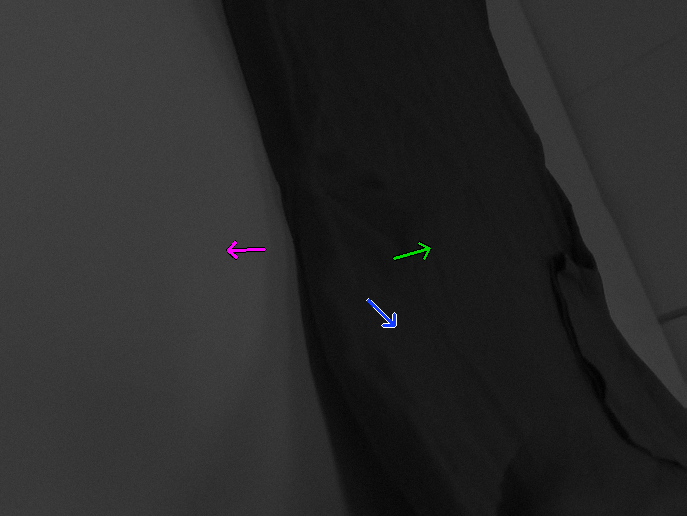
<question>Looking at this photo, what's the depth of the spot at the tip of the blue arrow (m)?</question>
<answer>0.315 metres.</answer>
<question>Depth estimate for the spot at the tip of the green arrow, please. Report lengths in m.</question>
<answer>0.378 metres.</answer>
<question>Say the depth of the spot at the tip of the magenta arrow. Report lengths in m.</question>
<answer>0.253 metres.</answer>
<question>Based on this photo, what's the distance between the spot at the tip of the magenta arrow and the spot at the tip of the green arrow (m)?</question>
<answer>0.157 metres.</answer>
